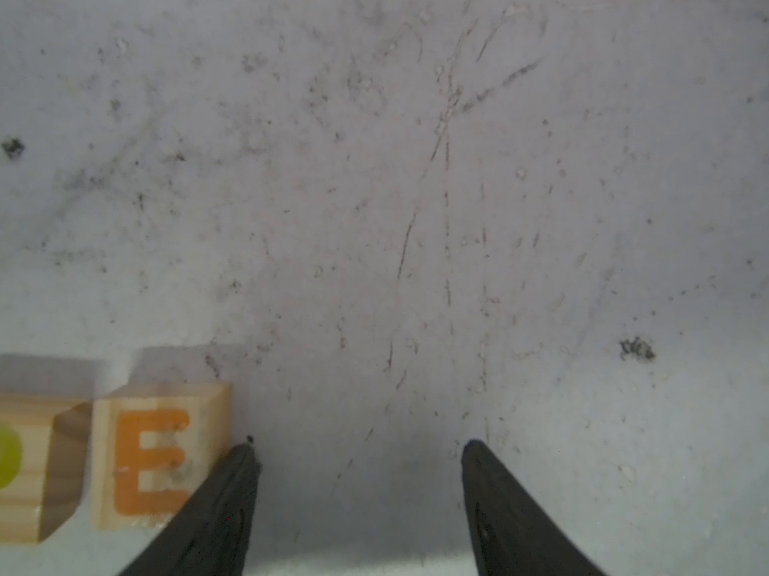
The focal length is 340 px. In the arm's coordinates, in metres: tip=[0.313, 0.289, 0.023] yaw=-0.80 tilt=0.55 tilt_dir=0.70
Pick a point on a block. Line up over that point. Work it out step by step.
Block: at (2, 446)
Going straight down, the gripper lands at: (357, 451)
Offset right in the image ≈ -0.086 m
Offset up in the image ≈ 0.009 m
Image right, in the arm's axes = (cos(yaw), sin(yaw)) = (cos(-0.80), sin(-0.80)) = (0.697, -0.717)
Image up, in the arm's axes = (-sin(yaw), cos(yaw)) = (0.717, 0.697)
Move = offset right * image right + offset up * image up = -0.086 * (0.697, -0.717) + 0.009 * (0.717, 0.697) = (-0.053, 0.068) m
Target = tip + move = (0.313, 0.289) + (-0.053, 0.068) = (0.260, 0.357) m
Distance to move = sqrt((-0.053)^2 + 0.068^2) = 0.086 m
Lined up before moving (within 0.02 m)? 0.086 >= 0.02, so no
